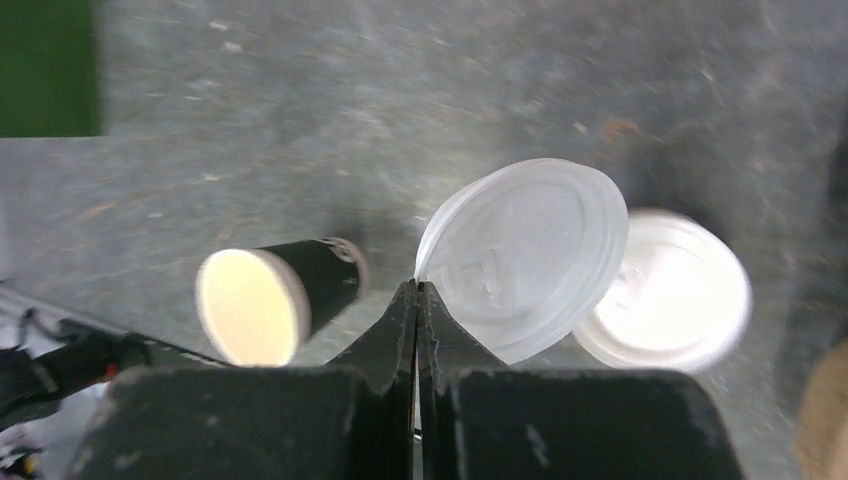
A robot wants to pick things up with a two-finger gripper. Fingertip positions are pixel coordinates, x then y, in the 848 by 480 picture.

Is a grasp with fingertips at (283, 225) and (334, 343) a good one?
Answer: Yes

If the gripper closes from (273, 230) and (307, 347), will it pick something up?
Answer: Yes

